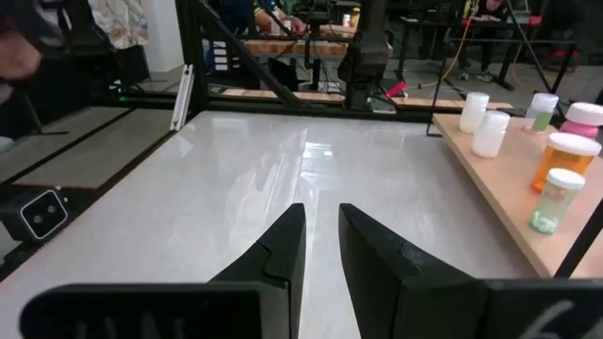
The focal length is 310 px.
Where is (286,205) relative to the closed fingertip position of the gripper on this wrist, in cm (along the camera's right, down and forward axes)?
(-2.7, 3.2, 29.9)

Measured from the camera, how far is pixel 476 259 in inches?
12.85

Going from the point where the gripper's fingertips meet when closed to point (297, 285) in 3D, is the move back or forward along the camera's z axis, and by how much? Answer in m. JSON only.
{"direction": "back", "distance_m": 0.039}

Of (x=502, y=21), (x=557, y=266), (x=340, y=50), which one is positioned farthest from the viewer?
(x=502, y=21)

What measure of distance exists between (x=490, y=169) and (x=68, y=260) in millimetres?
513

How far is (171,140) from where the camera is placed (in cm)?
57.8

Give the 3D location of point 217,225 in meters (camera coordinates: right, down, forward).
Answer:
(-0.100, 0.070, 0.372)

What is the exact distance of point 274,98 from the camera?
0.741m

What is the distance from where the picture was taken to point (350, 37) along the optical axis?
1.543 m

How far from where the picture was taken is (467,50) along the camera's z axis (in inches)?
141.71

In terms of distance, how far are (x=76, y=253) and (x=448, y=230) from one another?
0.423 m

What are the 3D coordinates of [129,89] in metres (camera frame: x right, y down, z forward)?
(-0.426, -0.194, 0.765)

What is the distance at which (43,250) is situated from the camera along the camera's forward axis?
33.3 centimetres

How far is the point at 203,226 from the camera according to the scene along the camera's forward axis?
1.213 ft

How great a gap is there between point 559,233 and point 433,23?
12.474ft

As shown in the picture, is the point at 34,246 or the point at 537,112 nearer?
the point at 34,246

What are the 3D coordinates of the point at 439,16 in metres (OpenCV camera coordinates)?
(1.591, -1.717, 3.465)

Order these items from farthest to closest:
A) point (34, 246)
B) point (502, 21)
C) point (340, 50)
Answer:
point (502, 21) > point (340, 50) > point (34, 246)

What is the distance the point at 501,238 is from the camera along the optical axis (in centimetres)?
35.4

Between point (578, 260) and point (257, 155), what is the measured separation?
0.420 m

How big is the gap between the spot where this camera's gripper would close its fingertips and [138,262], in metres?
0.289

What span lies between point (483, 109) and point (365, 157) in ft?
0.655

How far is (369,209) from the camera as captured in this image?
0.401 meters

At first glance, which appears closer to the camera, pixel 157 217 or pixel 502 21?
pixel 157 217

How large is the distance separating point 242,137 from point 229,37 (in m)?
0.228

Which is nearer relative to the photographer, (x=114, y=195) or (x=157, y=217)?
(x=157, y=217)

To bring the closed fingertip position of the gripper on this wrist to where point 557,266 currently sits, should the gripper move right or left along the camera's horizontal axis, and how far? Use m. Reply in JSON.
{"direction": "right", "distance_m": 0.209}
